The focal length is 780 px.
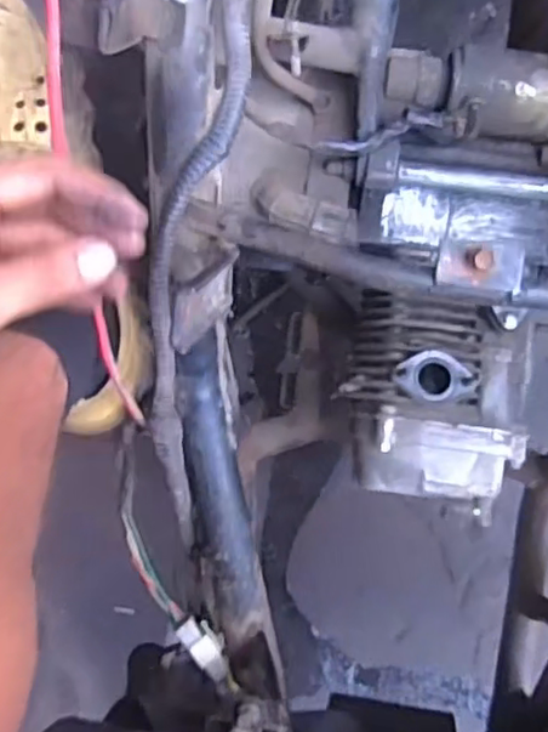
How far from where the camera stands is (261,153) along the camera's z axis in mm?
525

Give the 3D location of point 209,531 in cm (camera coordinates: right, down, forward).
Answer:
(-4.2, 10.5, 52.6)

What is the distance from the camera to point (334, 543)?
38.83 inches

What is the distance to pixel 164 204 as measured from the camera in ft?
1.367

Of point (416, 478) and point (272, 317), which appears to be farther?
point (272, 317)

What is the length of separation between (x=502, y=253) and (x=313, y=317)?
14.86 inches

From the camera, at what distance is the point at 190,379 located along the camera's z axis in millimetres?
498

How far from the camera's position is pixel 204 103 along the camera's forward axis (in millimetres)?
383

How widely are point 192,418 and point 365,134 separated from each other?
0.704 ft

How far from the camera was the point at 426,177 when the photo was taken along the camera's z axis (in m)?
0.503

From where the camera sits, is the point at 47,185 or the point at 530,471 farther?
the point at 530,471

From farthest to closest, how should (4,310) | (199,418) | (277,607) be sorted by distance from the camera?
1. (277,607)
2. (199,418)
3. (4,310)

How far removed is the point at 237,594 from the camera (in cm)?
53.1

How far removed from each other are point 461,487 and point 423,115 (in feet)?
0.812

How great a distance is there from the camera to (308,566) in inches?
38.71

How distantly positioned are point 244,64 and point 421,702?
837 millimetres

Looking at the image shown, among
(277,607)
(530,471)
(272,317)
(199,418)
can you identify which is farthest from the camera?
(277,607)

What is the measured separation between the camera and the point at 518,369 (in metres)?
0.548

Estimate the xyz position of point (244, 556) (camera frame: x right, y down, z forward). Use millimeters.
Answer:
(-19, 123, 530)

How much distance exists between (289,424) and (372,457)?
201 millimetres

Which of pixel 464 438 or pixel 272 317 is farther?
pixel 272 317

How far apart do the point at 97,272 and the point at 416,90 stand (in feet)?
0.959

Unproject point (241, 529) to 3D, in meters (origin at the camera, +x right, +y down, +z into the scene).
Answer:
(-0.021, 0.106, 0.531)
